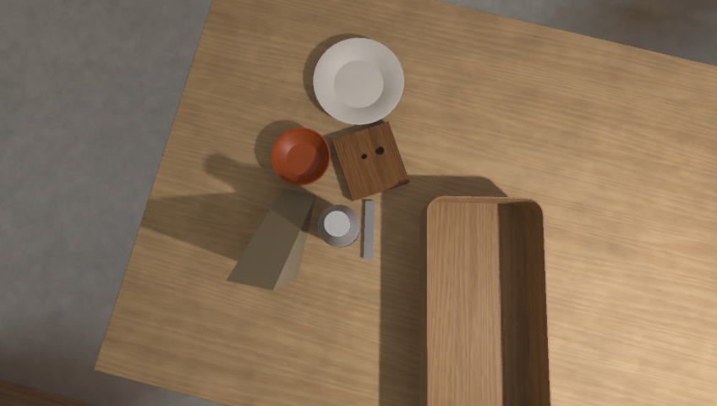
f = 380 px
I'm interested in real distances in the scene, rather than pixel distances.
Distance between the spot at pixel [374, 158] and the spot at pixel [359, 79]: 0.13 m
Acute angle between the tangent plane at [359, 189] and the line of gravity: 90 degrees
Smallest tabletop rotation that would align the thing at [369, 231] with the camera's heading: 2 degrees
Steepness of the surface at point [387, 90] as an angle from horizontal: 26 degrees
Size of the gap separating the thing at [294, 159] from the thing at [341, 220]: 0.05 m
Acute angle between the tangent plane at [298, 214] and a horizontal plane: 52 degrees
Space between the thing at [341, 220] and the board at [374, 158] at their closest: 0.02 m
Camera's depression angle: 83 degrees
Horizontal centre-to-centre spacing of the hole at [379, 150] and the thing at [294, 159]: 0.12 m
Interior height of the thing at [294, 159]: 0.02 m
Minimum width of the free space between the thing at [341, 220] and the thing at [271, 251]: 0.02 m
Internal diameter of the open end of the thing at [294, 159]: 0.09 m
